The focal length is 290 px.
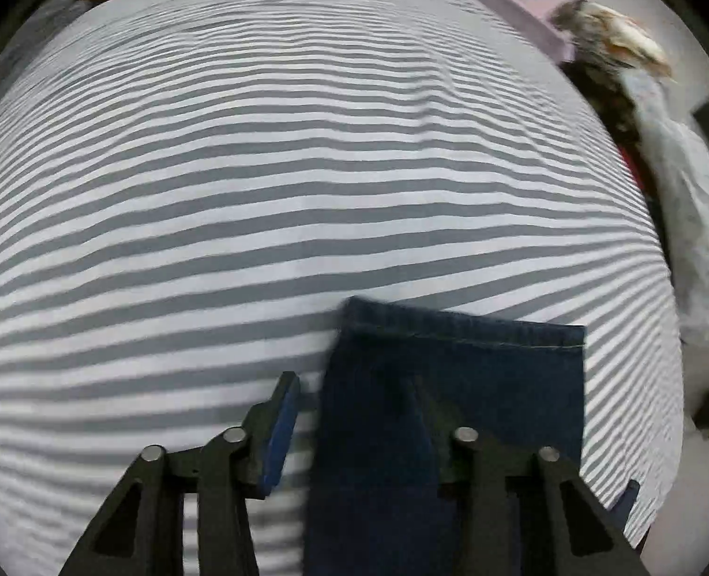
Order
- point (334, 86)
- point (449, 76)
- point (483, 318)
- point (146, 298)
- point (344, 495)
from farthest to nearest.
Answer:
point (449, 76)
point (334, 86)
point (483, 318)
point (146, 298)
point (344, 495)

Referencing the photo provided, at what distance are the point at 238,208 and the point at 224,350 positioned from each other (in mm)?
81

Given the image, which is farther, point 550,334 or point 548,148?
point 548,148

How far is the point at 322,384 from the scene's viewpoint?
0.407 ft

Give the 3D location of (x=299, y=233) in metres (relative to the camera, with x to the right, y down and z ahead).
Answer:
(-0.031, -0.031, 0.161)

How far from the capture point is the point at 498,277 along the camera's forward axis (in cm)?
18.4

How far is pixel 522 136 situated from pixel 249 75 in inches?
11.19

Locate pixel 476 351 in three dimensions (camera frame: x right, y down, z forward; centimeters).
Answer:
(7.0, 3.6, 15.4)

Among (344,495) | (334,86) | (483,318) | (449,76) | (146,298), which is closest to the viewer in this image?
(344,495)

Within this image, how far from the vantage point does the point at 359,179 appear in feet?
0.592

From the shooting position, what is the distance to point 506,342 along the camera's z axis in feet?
0.531

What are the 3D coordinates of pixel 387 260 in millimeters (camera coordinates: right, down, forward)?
(19, -16, 169)

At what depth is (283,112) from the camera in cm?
18.4

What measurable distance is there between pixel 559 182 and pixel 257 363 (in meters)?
0.338

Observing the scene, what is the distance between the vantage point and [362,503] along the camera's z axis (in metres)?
0.101

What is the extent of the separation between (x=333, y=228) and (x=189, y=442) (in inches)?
5.69

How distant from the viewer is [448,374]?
0.477 ft

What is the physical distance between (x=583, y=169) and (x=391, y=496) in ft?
1.433

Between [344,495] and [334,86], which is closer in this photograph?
[344,495]

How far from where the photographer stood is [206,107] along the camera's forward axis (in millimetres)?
172

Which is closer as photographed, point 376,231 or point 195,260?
point 195,260

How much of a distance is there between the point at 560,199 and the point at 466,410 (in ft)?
0.806

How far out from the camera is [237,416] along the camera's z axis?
127mm
